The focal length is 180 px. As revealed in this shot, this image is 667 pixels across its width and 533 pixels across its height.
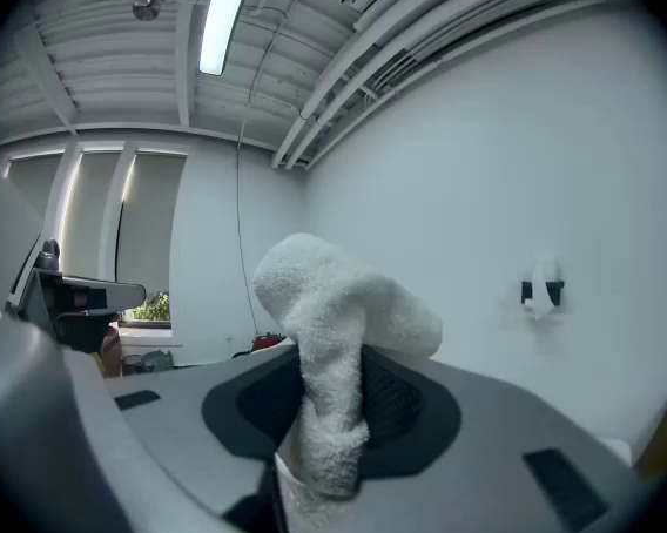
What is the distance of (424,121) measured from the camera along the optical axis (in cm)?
85.3

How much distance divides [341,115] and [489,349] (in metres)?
2.35

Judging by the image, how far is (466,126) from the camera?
653mm

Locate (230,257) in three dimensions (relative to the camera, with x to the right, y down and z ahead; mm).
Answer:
(-1140, -93, 1800)

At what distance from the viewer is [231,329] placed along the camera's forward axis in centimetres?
177.9

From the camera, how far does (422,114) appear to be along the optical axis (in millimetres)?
855

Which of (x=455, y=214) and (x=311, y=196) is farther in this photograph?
(x=311, y=196)

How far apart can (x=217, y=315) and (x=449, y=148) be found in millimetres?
2439

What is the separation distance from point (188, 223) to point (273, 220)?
0.96 m

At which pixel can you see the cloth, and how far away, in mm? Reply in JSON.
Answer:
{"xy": [331, 345], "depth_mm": 94}

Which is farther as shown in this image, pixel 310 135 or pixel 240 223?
pixel 240 223

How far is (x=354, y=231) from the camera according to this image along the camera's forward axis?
1436 millimetres

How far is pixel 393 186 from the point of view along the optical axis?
3.590ft

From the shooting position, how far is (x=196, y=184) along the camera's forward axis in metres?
1.57

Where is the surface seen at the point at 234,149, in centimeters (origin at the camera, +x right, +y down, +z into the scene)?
(-122.5, -143.3, 176.3)

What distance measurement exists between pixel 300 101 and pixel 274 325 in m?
2.49

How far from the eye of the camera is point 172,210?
1.49 m
